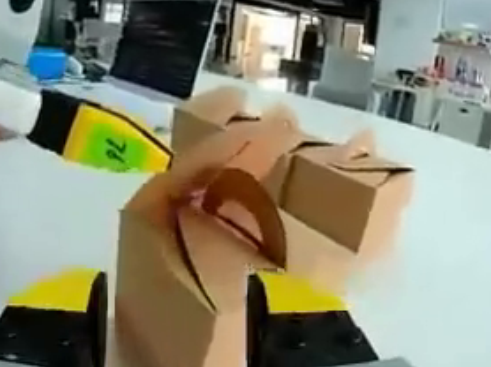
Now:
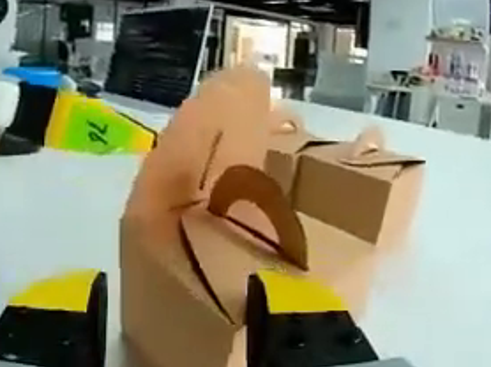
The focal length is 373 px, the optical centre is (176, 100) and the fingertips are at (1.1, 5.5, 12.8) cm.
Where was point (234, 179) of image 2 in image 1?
[227, 180]
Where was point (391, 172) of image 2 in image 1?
[378, 178]
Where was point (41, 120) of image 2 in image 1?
[61, 133]
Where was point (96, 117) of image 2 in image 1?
[115, 134]
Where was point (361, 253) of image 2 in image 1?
[340, 257]
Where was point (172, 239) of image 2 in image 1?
[167, 232]
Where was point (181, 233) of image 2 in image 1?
[175, 228]
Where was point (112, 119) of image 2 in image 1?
[129, 135]
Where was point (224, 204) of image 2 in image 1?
[216, 203]
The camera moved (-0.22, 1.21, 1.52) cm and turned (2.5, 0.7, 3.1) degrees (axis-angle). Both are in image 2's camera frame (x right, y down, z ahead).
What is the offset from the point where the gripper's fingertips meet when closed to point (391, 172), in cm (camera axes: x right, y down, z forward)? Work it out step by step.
Same point in image 1: (378, 178)
Lens distortion: too large to triangulate
Depth ≈ 27.2 cm
Right of the camera ≈ 18.0 cm
Down from the camera ≈ 6.0 cm
From the fingertips = (right, down, depth) - fingertips = (18.0, 6.0, 27.2) - (1.1, 5.5, 12.8) = (16.9, 0.5, 14.4) cm
Is that point where the fingertips would close? no
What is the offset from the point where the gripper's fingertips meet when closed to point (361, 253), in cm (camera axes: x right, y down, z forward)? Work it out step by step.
Same point in image 1: (340, 257)
Lens distortion: too large to triangulate
Depth ≈ 14.4 cm
Right of the camera ≈ 8.4 cm
Down from the camera ≈ 6.9 cm
From the fingertips = (right, down, depth) - fingertips = (8.4, 6.9, 14.4) - (1.1, 5.5, 12.8) = (7.3, 1.4, 1.6) cm
Is that point where the fingertips would close? no
